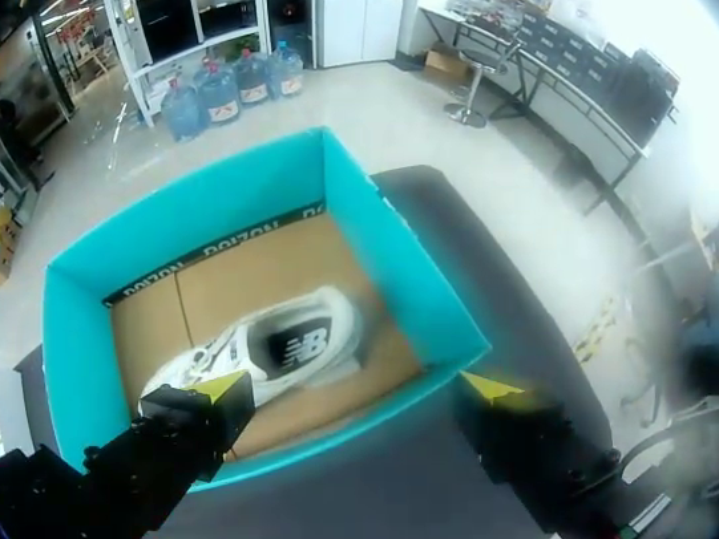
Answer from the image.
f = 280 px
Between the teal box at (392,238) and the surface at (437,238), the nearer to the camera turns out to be the teal box at (392,238).
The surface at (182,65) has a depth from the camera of 71 in.
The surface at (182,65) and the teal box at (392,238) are 122 in apart.
